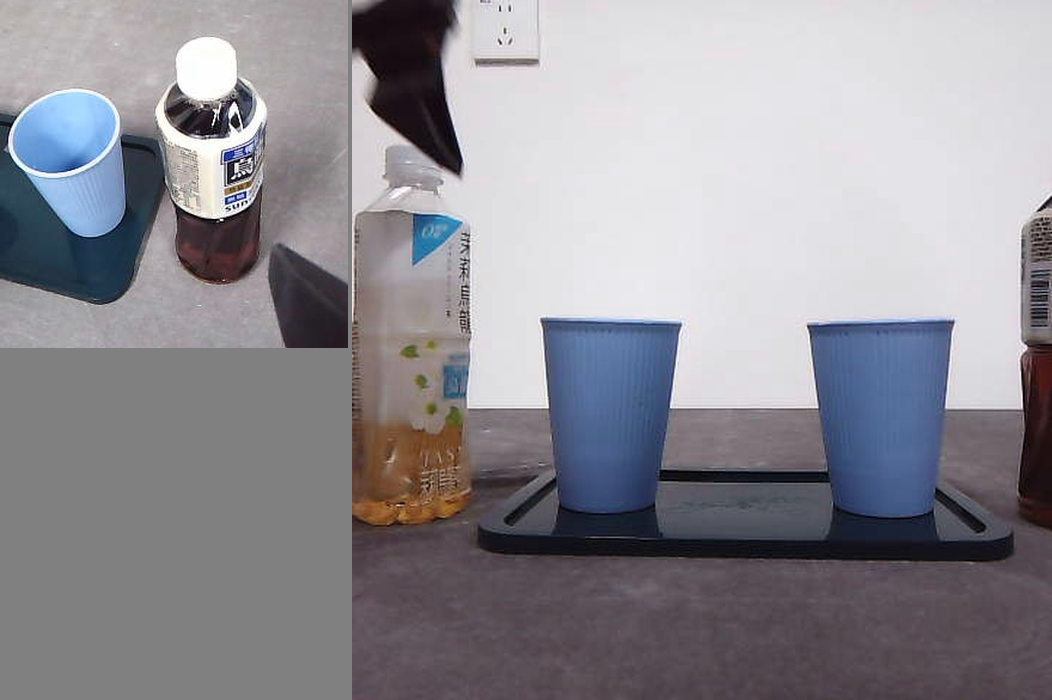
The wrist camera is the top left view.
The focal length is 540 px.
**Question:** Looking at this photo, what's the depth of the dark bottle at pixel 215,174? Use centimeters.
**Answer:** 30.2 centimeters

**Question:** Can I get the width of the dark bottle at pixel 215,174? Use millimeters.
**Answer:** 58 millimeters

